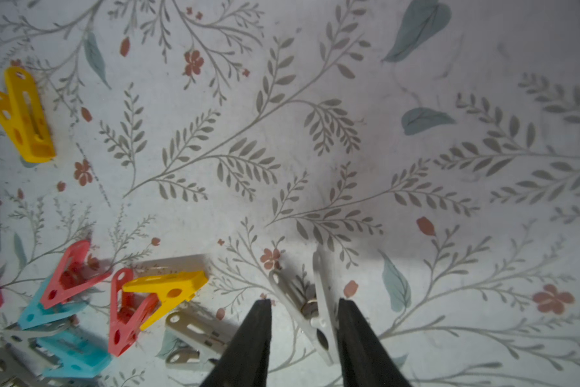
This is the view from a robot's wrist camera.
Query: Which horizontal direction in the camera image points from the grey clothespin at (208, 341) toward the red clothespin at (68, 283): left or right?
Result: Left.
Query: Which direction, right or left, would a camera pan that heads away from the teal clothespin at (48, 314)?
Result: Right.
Query: Would a block dropped immediately to the image-right of the teal clothespin at (48, 314) crowd the space between the teal clothespin at (48, 314) and the grey clothespin at (208, 341)?
Result: Yes.
